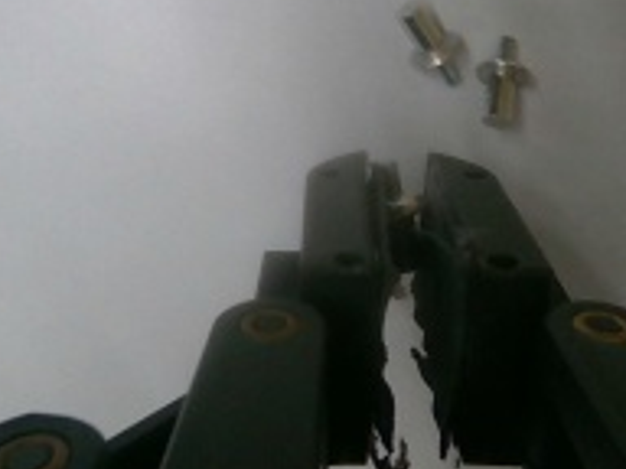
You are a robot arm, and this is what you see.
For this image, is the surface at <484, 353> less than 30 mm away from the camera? no
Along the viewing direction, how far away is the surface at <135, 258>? 139 mm
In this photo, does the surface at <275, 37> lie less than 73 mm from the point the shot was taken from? no
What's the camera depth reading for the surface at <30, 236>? 138 mm
